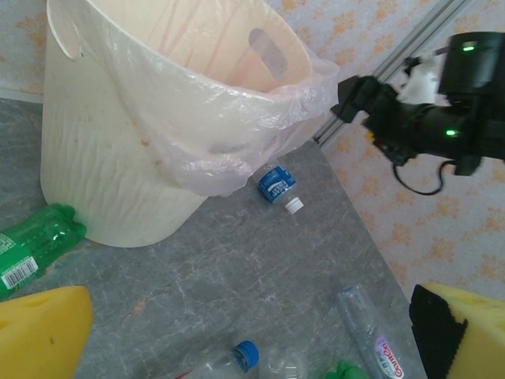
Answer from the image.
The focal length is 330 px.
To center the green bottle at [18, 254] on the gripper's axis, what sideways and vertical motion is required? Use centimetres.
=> left by 22.6, then down by 13.3
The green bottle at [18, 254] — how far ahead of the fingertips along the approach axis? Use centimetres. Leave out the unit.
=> 18.2
